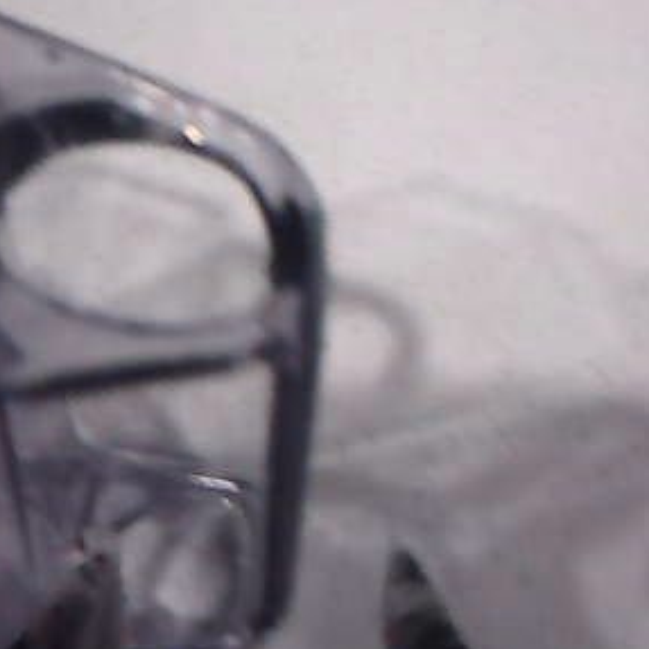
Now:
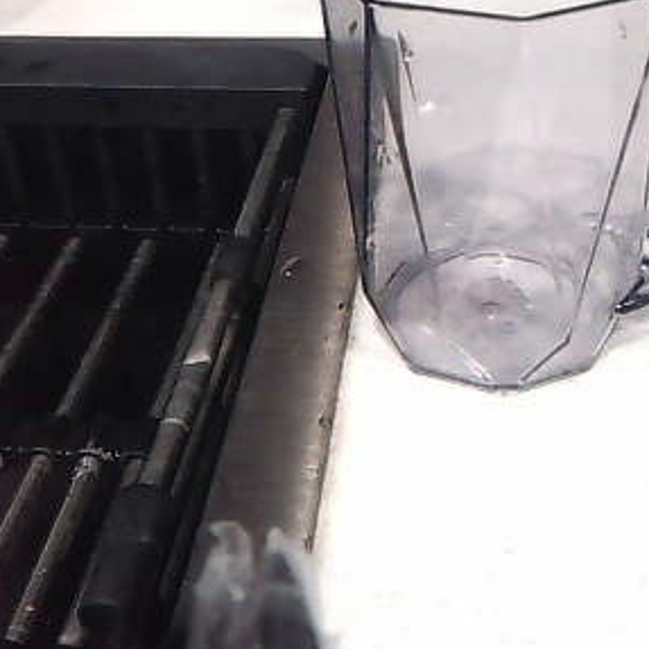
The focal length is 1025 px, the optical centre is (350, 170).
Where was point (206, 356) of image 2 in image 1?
out of view
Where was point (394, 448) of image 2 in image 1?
out of view
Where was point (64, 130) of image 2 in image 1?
out of view
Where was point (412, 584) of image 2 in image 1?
out of view
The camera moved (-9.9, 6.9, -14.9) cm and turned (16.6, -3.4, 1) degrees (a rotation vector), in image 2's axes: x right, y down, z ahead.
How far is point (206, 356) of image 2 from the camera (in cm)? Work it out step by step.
Match in image 1: out of view, so can't triangulate
Depth ≈ 27.4 cm
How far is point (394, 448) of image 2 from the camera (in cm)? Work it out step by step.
Match in image 1: out of view, so can't triangulate
Depth ≈ 23.8 cm
